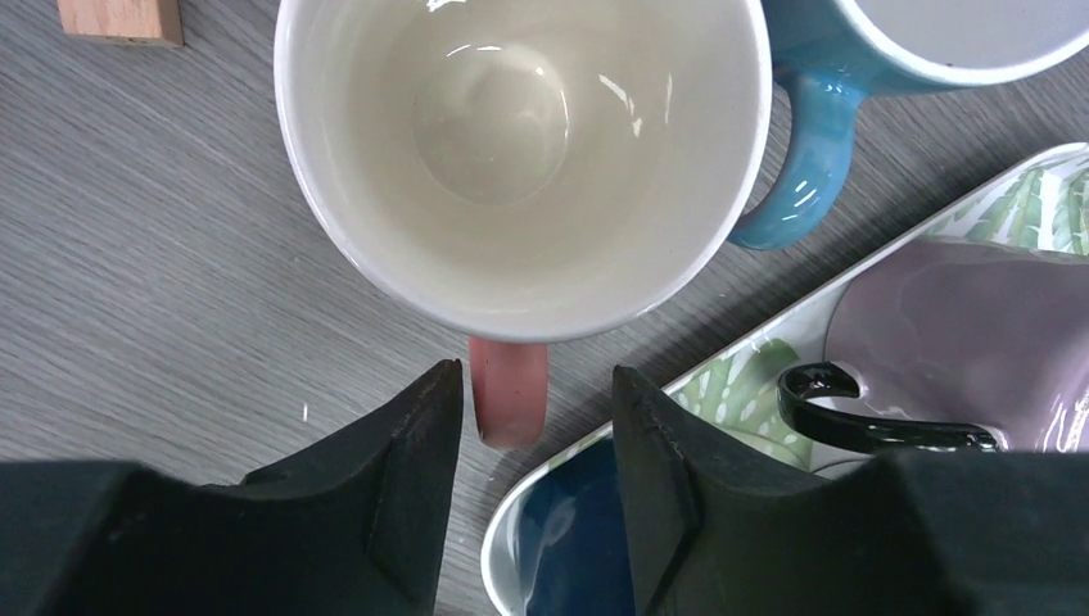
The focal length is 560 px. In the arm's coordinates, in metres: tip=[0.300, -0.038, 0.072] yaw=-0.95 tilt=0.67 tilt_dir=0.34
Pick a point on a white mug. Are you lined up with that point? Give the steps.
White mug: at (523, 137)
Going straight down, the gripper lands at: (535, 377)
Offset right in the picture ≈ 0.006 m (as if seen from straight overhead; perspective puts the point's pixel left of the landing spot)
Offset up in the picture ≈ 0.066 m
Picture right, in the arm's axes = (cos(yaw), sin(yaw)) = (cos(-0.95), sin(-0.95)) = (0.582, -0.813)
Picture up, in the arm's axes = (-sin(yaw), cos(yaw)) = (0.813, 0.582)
Move = offset right × picture right + offset up × picture up = 0.006 × (0.582, -0.813) + 0.066 × (0.813, 0.582) = (0.057, 0.034) m
Goal = tip + move = (0.300, -0.038) + (0.057, 0.034) = (0.357, -0.004) m
Length of the move = √(0.057² + 0.034²) = 0.066 m
Lined up (within 0.02 m)? 0.066 ≥ 0.02, so no
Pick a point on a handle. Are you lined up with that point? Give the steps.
Handle: at (826, 102)
Going straight down, the gripper lands at: (535, 377)
Offset right in the picture ≈ 0.056 m
Offset up in the picture ≈ 0.068 m
Picture right, in the arm's axes = (cos(yaw), sin(yaw)) = (cos(-0.95), sin(-0.95)) = (0.582, -0.813)
Picture up, in the arm's axes = (-sin(yaw), cos(yaw)) = (0.813, 0.582)
Move = offset right × picture right + offset up × picture up = 0.056 × (0.582, -0.813) + 0.068 × (0.813, 0.582) = (0.088, -0.006) m
Goal = tip + move = (0.300, -0.038) + (0.088, -0.006) = (0.388, -0.044) m
Length of the move = √(0.088² + (-0.006)²) = 0.088 m
Lined up (within 0.02 m)? 0.088 ≥ 0.02, so no
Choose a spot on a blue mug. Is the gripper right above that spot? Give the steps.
Blue mug: at (855, 48)
Going straight down, the gripper lands at: (535, 377)
Offset right in the picture ≈ 0.051 m
Offset up in the picture ≈ 0.075 m
Picture right, in the arm's axes = (cos(yaw), sin(yaw)) = (cos(-0.95), sin(-0.95)) = (0.582, -0.813)
Picture up, in the arm's axes = (-sin(yaw), cos(yaw)) = (0.813, 0.582)
Move = offset right × picture right + offset up × picture up = 0.051 × (0.582, -0.813) + 0.075 × (0.813, 0.582) = (0.091, 0.002) m
Goal = tip + move = (0.300, -0.038) + (0.091, 0.002) = (0.391, -0.036) m
Length of the move = √(0.091² + 0.002²) = 0.091 m
Lined up (within 0.02 m)? 0.091 ≥ 0.02, so no
